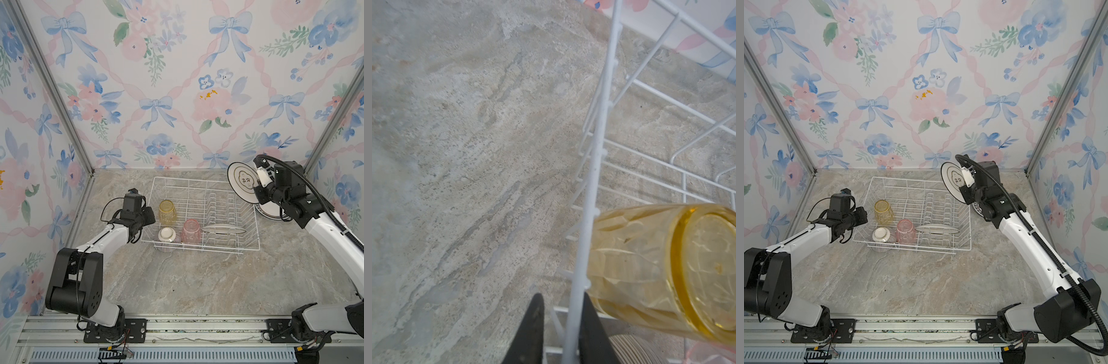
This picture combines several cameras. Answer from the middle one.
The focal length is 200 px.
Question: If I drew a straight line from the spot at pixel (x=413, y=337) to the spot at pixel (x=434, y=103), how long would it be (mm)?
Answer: ~176 mm

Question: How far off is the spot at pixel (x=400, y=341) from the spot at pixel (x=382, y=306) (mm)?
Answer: ~26 mm

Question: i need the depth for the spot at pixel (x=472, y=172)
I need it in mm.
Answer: ~185 mm

